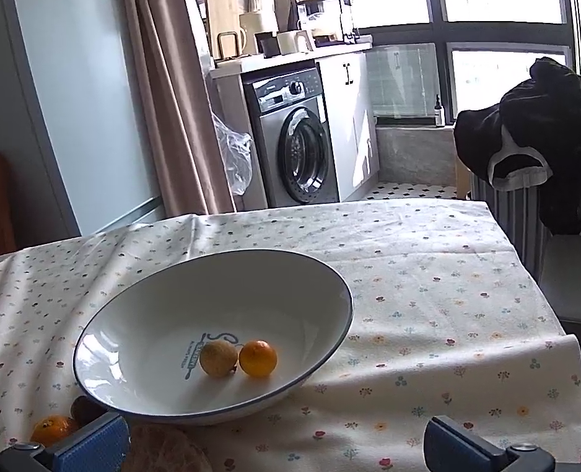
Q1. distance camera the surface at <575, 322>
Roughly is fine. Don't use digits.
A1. seventy-seven centimetres

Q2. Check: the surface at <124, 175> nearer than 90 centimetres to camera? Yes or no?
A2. no

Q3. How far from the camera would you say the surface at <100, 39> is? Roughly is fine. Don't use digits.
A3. one hundred fourteen centimetres

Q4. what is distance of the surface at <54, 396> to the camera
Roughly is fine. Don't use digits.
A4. thirty-one centimetres

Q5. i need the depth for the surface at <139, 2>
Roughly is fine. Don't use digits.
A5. one hundred twenty centimetres

